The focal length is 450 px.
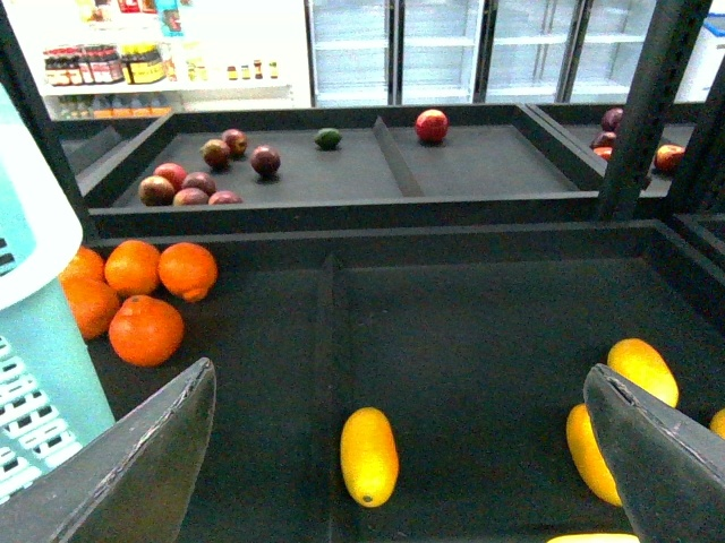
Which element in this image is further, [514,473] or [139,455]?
[514,473]

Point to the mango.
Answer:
(368,455)

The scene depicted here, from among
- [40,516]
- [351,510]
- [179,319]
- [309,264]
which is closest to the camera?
[40,516]

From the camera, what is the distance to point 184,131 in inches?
59.76

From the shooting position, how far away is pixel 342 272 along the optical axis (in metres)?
0.841

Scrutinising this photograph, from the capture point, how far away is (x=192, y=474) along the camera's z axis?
0.293 ft

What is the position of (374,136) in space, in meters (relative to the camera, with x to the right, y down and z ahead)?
(0.040, -0.466, 1.491)

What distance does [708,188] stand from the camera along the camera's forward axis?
2.708ft

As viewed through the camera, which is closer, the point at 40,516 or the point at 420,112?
the point at 40,516

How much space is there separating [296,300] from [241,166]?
636 mm

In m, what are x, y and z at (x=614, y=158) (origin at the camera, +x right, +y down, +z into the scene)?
(0.452, -0.212, 0.802)

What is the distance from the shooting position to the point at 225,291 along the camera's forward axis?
802 millimetres

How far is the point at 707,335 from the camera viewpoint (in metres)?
0.683

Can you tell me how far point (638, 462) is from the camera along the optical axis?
8.4 cm

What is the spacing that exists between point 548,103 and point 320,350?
1297 millimetres

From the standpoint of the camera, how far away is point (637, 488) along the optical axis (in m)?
0.085

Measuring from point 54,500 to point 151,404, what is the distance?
0.022 m

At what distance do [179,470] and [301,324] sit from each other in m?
0.653
